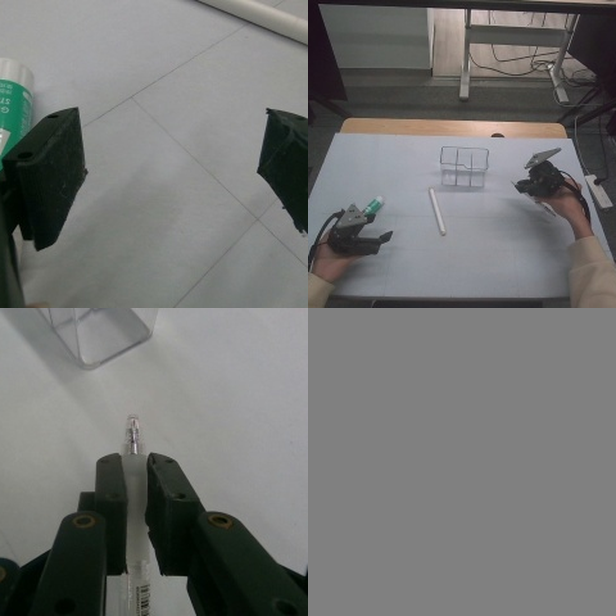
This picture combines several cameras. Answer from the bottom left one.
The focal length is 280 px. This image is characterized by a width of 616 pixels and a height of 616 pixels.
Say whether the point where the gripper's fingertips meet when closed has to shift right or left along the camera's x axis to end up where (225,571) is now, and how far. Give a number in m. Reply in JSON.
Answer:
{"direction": "right", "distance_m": 0.024}

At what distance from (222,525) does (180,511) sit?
1.1 centimetres

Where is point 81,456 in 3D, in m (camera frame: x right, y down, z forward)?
(-0.044, -0.003, 0.163)

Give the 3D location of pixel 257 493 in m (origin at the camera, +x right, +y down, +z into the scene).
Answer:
(0.060, 0.019, 0.177)

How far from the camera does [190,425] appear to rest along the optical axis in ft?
0.60

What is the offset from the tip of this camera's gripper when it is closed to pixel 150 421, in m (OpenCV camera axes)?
(0.007, -0.034, 0.066)

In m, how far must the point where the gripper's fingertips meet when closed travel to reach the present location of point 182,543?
0.04

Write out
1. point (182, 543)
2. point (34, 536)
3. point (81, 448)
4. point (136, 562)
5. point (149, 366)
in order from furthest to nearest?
point (149, 366) > point (81, 448) > point (34, 536) > point (136, 562) > point (182, 543)

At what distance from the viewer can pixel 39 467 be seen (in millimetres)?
156

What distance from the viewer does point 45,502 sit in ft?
0.49

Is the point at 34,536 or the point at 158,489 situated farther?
the point at 34,536

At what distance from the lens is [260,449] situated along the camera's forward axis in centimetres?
18.6

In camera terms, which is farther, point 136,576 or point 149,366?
point 149,366

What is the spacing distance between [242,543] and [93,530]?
35 millimetres

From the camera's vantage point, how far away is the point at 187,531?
8.0 cm

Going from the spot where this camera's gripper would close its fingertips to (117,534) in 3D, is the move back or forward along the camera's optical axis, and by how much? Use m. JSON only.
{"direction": "back", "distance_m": 0.033}

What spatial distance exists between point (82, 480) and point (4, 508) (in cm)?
4.7

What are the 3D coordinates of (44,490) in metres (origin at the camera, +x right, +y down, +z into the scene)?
(-0.063, 0.017, 0.152)

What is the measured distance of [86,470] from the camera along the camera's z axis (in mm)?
161

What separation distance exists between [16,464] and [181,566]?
0.12 metres

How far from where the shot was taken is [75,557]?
5.9cm

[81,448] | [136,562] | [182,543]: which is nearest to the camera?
[182,543]

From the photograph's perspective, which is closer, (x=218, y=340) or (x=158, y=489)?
(x=158, y=489)

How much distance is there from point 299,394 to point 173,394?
0.283 feet

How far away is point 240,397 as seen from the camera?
0.644 feet

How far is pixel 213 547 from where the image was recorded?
0.07m

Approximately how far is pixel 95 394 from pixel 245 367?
0.11 metres
